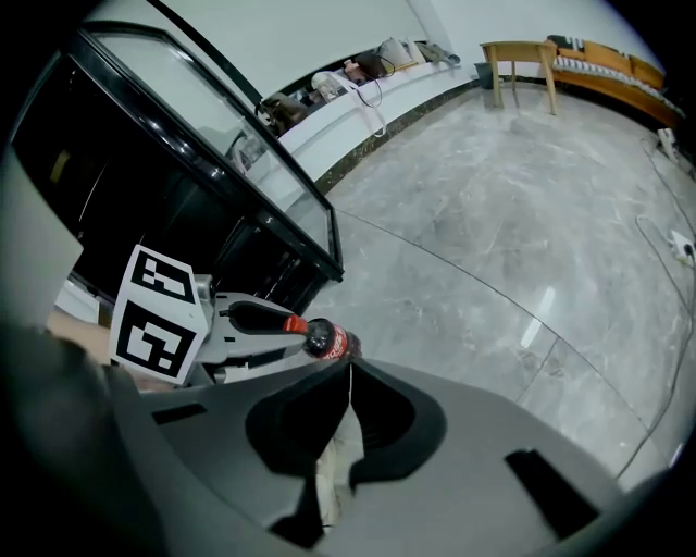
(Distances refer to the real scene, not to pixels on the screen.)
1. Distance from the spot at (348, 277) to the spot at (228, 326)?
0.393 metres.
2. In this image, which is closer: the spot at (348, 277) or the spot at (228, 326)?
The spot at (228, 326).
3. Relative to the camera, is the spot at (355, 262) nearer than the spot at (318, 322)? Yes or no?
No.
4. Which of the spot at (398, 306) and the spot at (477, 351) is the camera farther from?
The spot at (398, 306).
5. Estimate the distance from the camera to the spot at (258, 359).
0.148 metres.
